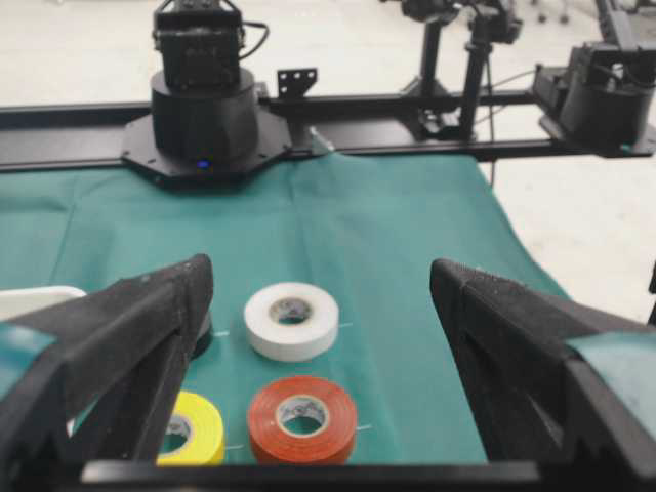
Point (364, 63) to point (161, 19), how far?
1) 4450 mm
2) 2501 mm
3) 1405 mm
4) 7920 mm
2
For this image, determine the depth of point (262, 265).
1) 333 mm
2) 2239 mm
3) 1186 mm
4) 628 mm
4
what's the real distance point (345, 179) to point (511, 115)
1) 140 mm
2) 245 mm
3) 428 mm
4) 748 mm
3
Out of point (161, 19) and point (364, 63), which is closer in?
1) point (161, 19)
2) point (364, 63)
1
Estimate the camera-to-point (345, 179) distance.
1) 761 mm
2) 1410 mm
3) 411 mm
1
